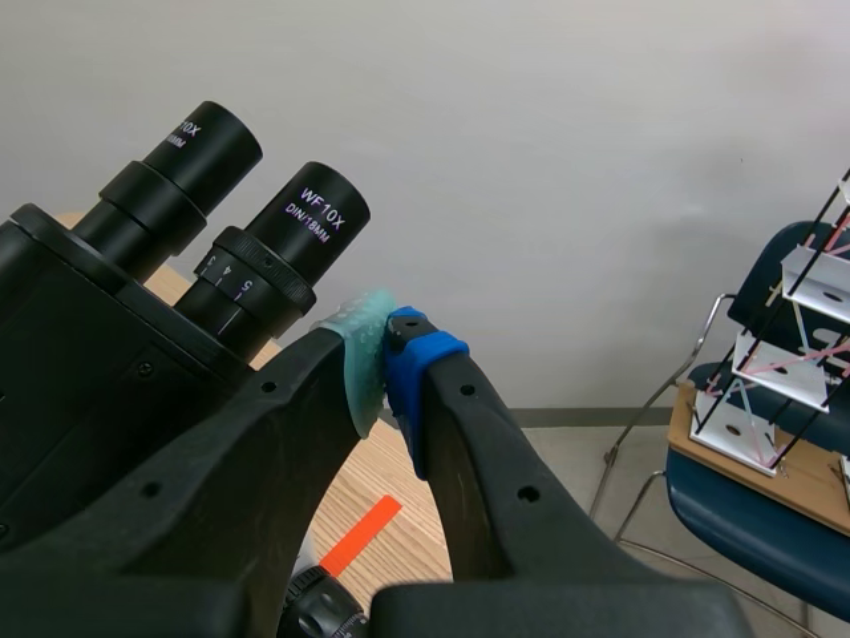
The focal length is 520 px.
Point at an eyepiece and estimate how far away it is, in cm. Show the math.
Position in the image: (315, 212)
Edges: (233, 227), (315, 282)
Span in pixels = sqrt((315 - 233)**2 + (282 - 227)**2) = 99 px
Physical span ~ 2.9 cm
Distance from the camera = focal length * physical span / span in pixels = 520 * 2.9 / 99 = 15.2 cm
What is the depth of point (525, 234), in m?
1.132
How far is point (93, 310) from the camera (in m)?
0.129
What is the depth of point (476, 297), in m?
1.235
